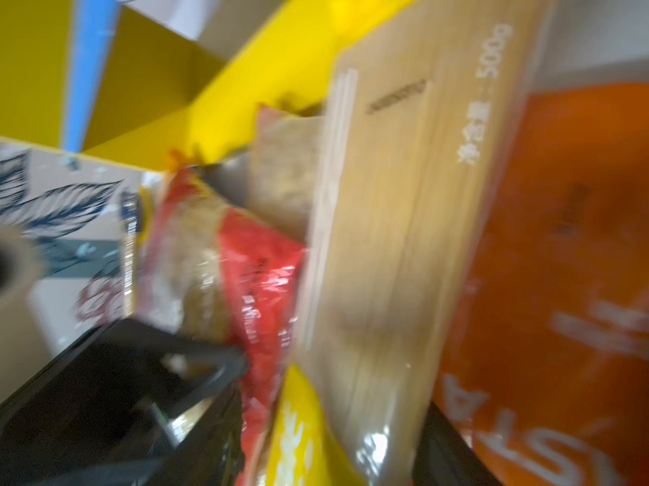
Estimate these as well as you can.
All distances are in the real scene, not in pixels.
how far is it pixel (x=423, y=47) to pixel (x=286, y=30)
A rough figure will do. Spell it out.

two hundred eight millimetres

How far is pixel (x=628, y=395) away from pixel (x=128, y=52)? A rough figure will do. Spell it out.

five hundred twelve millimetres

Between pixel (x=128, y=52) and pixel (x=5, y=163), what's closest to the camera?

pixel (x=128, y=52)

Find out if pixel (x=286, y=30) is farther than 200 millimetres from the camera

yes

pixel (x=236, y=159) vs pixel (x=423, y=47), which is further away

pixel (x=236, y=159)

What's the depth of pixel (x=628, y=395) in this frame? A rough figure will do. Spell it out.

seventy-six millimetres

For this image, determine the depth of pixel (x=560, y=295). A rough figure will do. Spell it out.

eighty-two millimetres

